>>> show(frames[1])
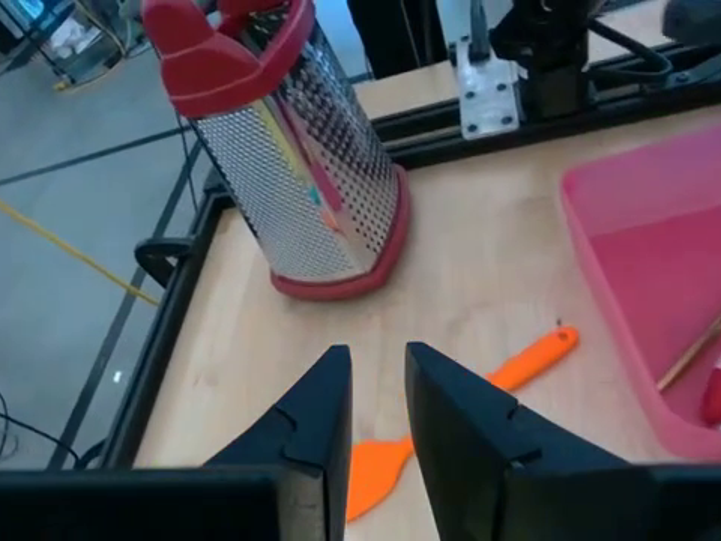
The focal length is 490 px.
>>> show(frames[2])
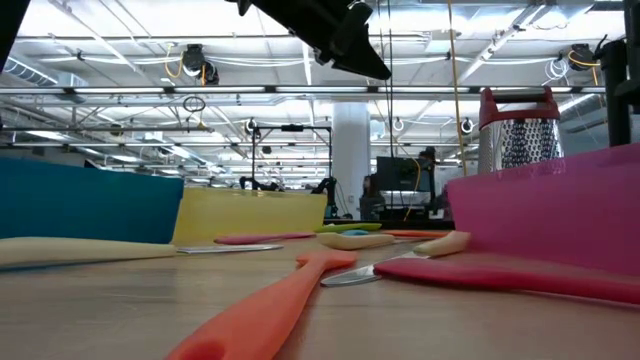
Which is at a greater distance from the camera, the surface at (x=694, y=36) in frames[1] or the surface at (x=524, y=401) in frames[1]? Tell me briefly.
I think the surface at (x=524, y=401) in frames[1].

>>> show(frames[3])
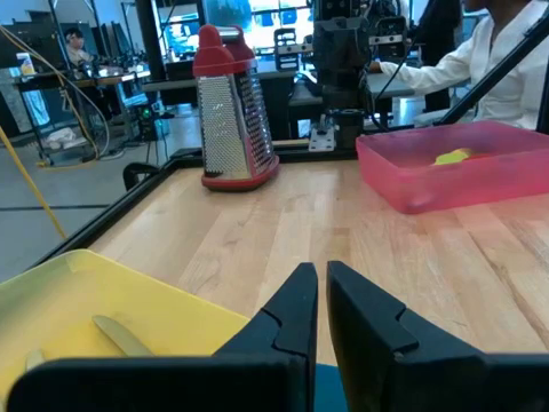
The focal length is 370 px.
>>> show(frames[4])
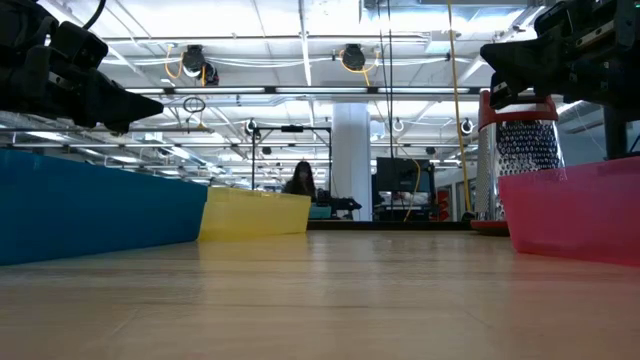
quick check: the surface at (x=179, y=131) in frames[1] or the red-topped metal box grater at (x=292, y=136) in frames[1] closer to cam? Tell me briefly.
It looks like the red-topped metal box grater at (x=292, y=136) in frames[1] is nearer.

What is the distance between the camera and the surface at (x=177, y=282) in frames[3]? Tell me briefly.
Depth: 40.8 centimeters.

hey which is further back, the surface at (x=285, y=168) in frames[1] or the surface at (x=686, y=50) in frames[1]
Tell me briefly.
The surface at (x=686, y=50) in frames[1] is more distant.

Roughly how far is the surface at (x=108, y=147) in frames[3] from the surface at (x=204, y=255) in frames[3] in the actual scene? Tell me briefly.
That's roughly 481.8 centimeters.

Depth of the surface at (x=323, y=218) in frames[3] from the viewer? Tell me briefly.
51.0 centimeters, roughly.

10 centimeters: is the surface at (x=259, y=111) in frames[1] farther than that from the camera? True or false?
true

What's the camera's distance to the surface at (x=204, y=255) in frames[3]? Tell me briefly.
I'd say 45.3 centimeters.

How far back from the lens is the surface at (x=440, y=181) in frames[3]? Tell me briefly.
47.0 centimeters from the camera.

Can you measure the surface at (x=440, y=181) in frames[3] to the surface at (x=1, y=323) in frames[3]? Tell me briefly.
Estimated: 48.7 centimeters.

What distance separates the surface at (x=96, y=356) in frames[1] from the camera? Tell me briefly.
176.0 centimeters.

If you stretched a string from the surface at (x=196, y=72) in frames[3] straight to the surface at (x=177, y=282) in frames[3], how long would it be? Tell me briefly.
33.1 centimeters or so.

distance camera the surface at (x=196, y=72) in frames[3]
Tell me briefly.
Estimated at 57.1 centimeters.

